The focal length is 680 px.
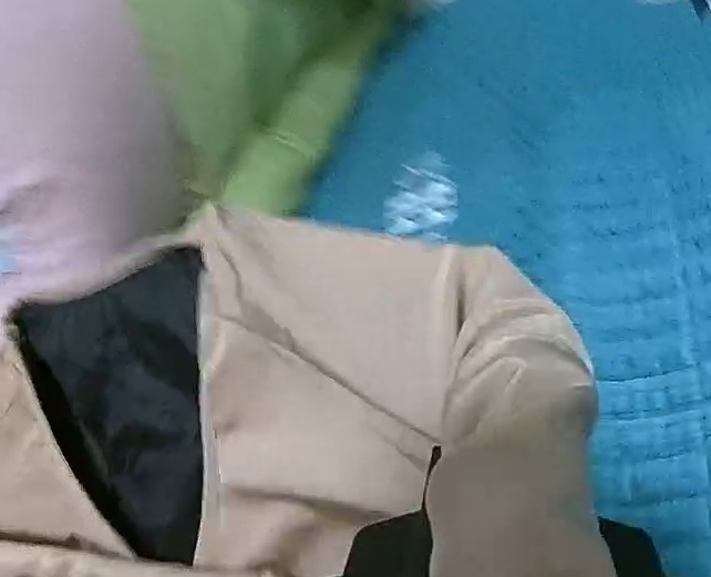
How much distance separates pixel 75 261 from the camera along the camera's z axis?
0.399 m

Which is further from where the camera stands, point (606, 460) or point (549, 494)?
point (606, 460)

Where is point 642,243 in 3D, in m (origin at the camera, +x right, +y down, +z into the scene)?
(0.131, -0.021, 0.294)

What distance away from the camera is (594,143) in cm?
35.0

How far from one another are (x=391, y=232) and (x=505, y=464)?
1.063 feet

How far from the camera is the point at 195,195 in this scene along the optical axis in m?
0.465

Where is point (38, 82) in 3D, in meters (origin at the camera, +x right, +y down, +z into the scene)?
(-0.196, -0.121, 0.368)

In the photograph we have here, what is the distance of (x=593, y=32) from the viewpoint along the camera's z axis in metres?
0.412

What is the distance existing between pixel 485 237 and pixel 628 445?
0.490 ft

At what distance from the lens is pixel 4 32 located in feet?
1.176

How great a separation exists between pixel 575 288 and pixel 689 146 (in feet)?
0.319

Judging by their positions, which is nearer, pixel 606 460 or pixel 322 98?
pixel 606 460

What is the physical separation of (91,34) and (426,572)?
39.4 centimetres

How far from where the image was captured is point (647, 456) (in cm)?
23.6

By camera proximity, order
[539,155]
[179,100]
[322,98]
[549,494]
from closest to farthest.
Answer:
[549,494] < [539,155] < [179,100] < [322,98]

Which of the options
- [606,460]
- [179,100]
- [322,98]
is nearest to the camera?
[606,460]

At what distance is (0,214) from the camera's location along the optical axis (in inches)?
15.43

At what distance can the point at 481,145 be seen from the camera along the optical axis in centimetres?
40.8

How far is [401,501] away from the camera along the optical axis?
0.159 m

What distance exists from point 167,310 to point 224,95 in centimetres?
24.1

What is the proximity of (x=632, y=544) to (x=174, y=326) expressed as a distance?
0.608ft

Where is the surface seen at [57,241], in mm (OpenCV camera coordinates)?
(-186, -29, 395)

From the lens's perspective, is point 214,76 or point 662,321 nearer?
point 662,321
